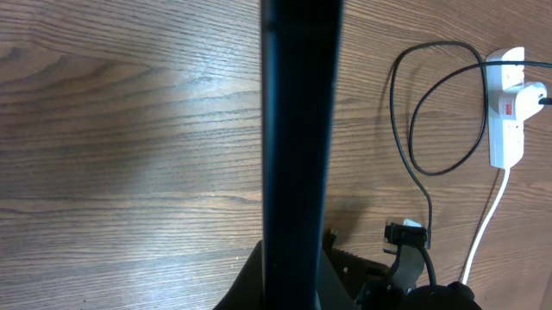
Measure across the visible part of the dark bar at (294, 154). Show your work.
Real size: about 1.1 cm
Endpoints: (262, 154), (329, 154)
Apparent size = 329 - 262 = 67 px
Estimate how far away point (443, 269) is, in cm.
52.9
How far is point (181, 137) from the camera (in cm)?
27.6
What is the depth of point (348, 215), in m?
0.395
